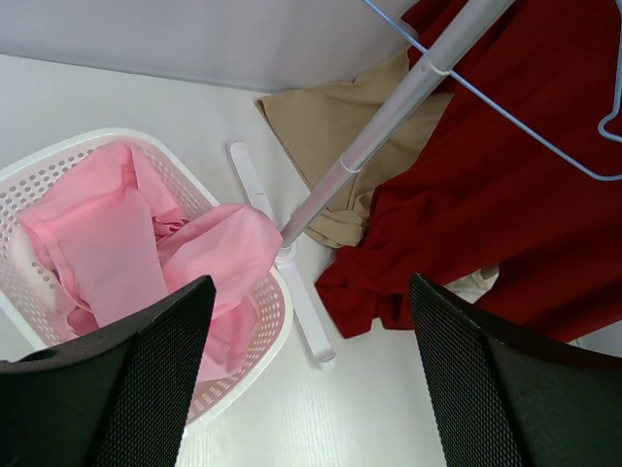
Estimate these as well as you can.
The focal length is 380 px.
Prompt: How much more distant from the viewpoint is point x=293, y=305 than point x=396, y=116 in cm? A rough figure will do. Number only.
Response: 25

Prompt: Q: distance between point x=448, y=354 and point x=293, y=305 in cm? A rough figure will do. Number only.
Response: 44

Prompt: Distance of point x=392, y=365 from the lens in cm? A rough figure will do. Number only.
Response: 57

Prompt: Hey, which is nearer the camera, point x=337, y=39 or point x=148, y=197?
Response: point x=148, y=197

